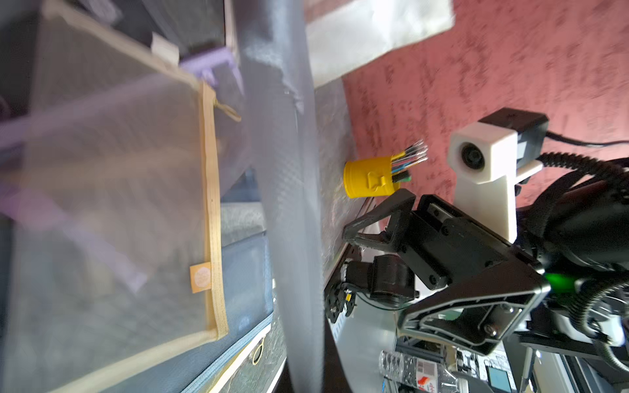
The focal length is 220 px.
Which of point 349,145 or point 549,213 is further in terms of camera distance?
point 349,145

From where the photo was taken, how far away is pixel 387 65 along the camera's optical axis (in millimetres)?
577

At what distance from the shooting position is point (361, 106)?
0.649 m

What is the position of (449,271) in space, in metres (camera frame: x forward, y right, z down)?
(0.198, 0.123, 0.064)

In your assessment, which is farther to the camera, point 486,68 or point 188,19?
point 486,68

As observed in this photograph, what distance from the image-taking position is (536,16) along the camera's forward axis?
428 mm

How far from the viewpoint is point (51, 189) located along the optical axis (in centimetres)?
12.5

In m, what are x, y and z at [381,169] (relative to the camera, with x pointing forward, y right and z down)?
(0.500, 0.156, -0.053)

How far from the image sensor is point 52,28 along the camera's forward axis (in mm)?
148

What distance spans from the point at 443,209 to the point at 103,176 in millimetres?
274

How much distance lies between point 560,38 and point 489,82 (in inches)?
4.61

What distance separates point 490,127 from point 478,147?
0.015m

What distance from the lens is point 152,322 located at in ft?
0.495

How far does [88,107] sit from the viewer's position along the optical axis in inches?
5.90

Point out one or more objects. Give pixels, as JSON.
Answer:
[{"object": "pouch", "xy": [292, 204]}]

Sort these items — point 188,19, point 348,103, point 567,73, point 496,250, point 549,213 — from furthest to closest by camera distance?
point 348,103 > point 567,73 > point 188,19 > point 549,213 > point 496,250

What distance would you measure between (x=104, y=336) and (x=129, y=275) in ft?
0.107

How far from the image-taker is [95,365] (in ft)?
0.417
